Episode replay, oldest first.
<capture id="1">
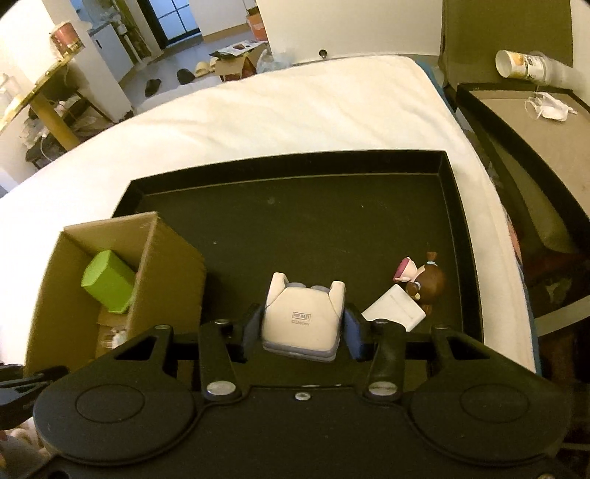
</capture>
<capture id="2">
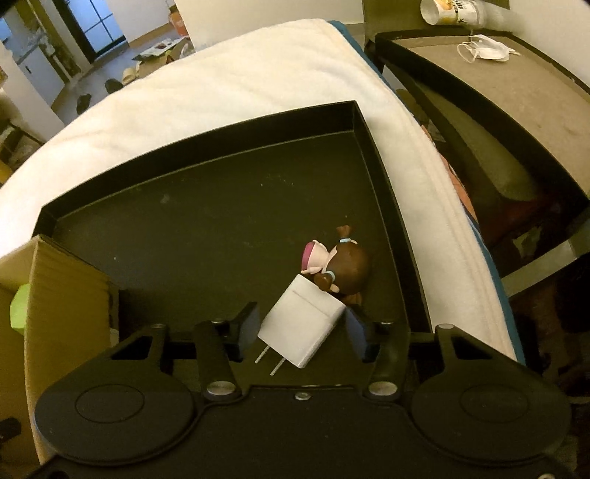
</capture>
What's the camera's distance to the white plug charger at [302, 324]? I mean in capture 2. 14.6 cm
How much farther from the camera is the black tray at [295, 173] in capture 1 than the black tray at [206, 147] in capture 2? 6.7 cm
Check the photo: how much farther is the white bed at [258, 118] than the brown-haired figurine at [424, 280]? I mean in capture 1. 17.3 cm
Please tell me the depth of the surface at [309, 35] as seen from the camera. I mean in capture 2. 29.9 cm
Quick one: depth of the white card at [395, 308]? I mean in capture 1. 18.7 cm
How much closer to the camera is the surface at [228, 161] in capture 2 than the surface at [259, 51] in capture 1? 90.0 cm
